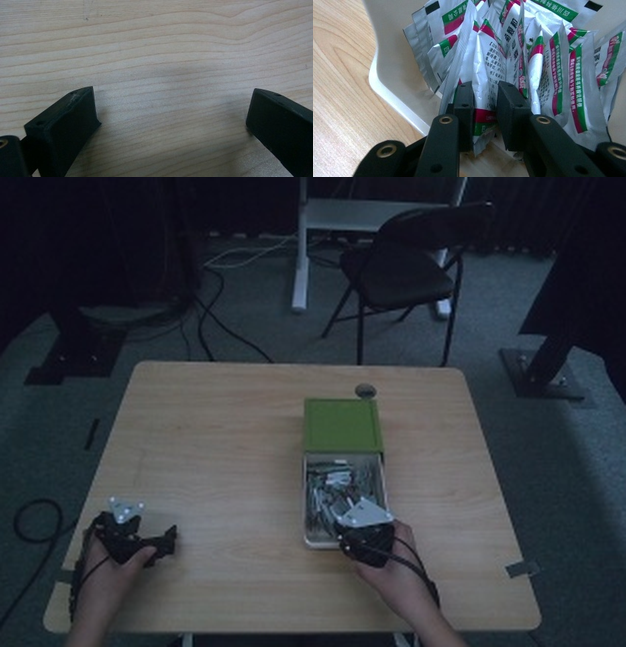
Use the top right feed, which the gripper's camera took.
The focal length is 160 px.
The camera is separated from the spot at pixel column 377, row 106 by 14.3 cm.
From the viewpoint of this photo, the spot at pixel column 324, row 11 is 18.2 cm away.
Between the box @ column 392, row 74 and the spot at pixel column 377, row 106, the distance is 5.7 cm.
